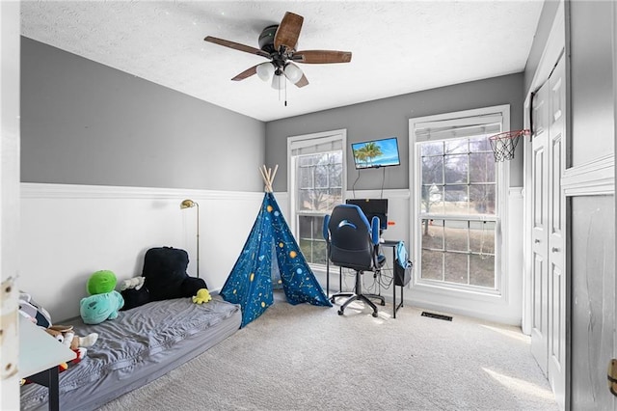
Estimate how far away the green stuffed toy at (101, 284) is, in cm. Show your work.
Edge pixels: (86, 283), (117, 283)
Real size ≈ 25.8 cm
Size in the image = 117 - 86 = 31 px
Focal length ≈ 300 px
Distance = focal length * real size / size in the image = 300 * 25.8 / 31 = 249.7 cm
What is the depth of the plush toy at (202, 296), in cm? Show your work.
Edge pixels: (191, 298), (211, 298)
Real size ≈ 18.9 cm
Size in the image = 211 - 191 = 20 px
Distance = focal length * real size / size in the image = 300 * 18.9 / 20 = 283.5 cm
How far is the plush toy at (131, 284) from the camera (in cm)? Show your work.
Edge pixels: (120, 283), (144, 282)
Real size ≈ 22.3 cm
Size in the image = sqrt((144 - 120)^2 + (283 - 282)^2) = 24 px
Distance = focal length * real size / size in the image = 300 * 22.3 / 24 = 278.8 cm
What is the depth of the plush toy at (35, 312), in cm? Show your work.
Edge pixels: (19, 296), (51, 326)
Real size ≈ 30.1 cm
Size in the image = sqrt((51 - 19)^2 + (326 - 296)^2) = 44 px
Distance = focal length * real size / size in the image = 300 * 30.1 / 44 = 205.2 cm
